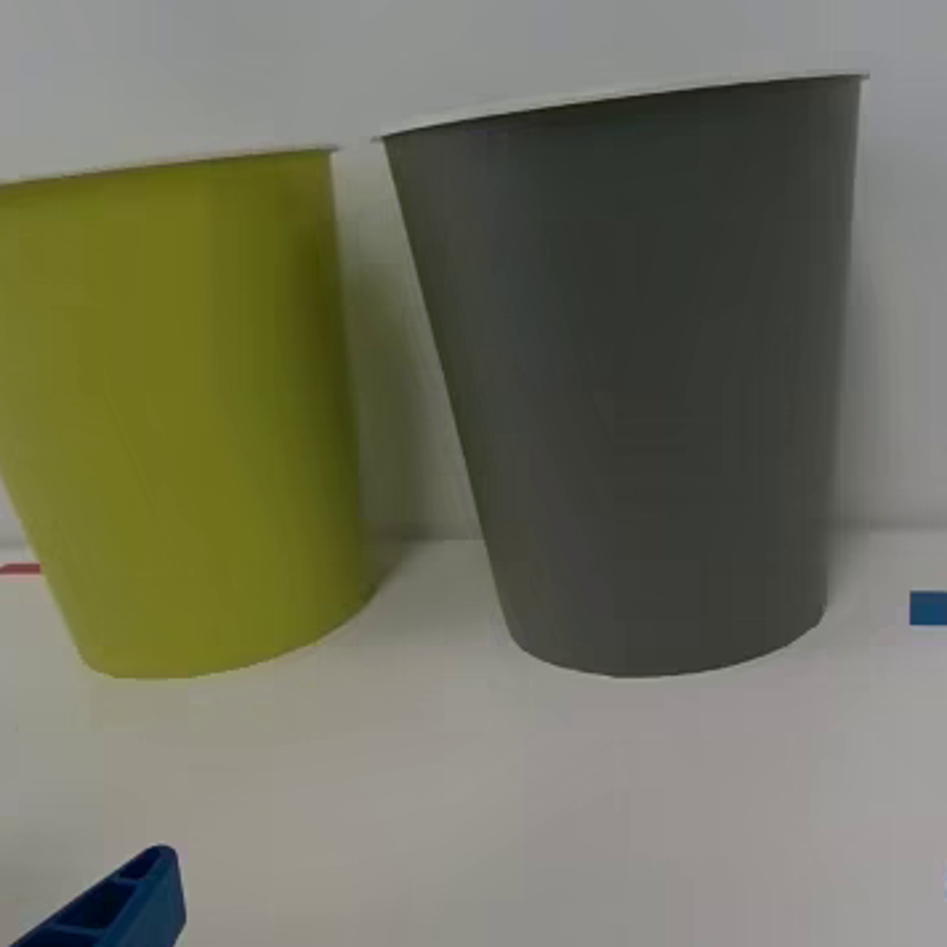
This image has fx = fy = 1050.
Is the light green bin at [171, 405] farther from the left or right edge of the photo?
right
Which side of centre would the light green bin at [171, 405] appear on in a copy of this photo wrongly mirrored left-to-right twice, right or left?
left
